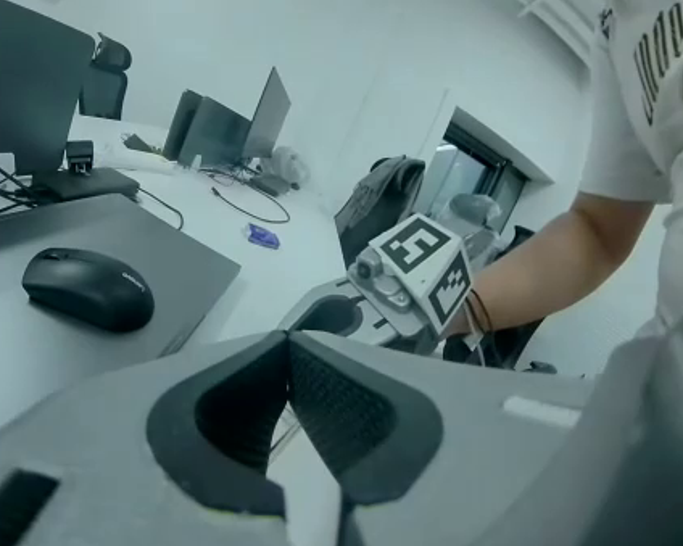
Can you tell if the spot at pixel (x=269, y=34) is more than 600 mm away from the camera?

Yes

Please report the distance between the lens and the spot at pixel (x=269, y=8).

1039 mm

From where the camera is, is the spot at pixel (x=136, y=55) the more distant one compared to the spot at pixel (x=508, y=165)?

No

More than 300 mm between the camera and the spot at pixel (x=120, y=103)?

Yes

Need depth of the spot at pixel (x=284, y=306) from the camera.

363 mm

distance from camera to the spot at pixel (x=416, y=39)?

1261 mm

